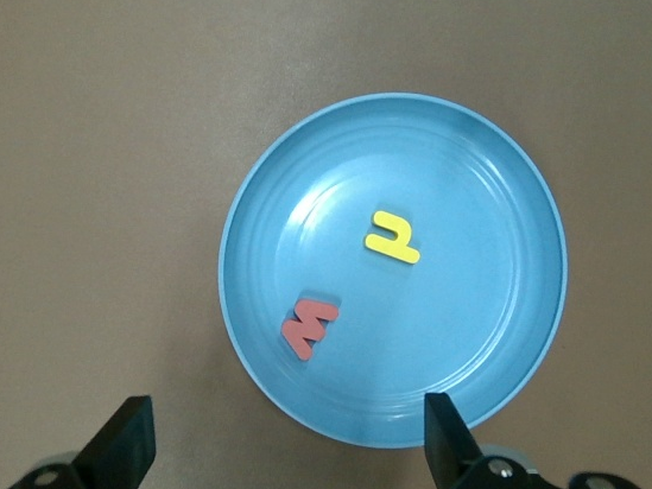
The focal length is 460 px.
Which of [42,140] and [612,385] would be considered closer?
[42,140]

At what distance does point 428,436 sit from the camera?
0.145 meters

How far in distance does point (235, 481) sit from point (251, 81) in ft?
0.784

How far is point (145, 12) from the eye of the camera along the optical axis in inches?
10.26

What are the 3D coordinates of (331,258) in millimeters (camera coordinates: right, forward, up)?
(3, 272, -8)

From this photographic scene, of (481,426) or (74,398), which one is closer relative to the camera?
(74,398)

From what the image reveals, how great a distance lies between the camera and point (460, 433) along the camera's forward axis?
0.401 ft

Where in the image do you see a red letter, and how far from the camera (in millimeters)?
(310,325), 266 millimeters

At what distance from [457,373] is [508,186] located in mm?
116

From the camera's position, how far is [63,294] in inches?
10.34

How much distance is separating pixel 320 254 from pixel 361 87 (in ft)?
0.341

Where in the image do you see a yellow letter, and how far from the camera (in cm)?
(393, 249), 26.8 cm

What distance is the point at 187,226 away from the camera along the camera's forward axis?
0.879ft

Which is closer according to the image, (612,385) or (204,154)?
(204,154)

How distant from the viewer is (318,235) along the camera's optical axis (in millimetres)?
271

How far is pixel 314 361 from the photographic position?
0.894 ft

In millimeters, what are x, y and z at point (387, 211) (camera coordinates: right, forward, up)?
(37, 274, 19)

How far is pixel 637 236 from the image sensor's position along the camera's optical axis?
0.296 metres

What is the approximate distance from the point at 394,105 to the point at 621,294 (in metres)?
0.193
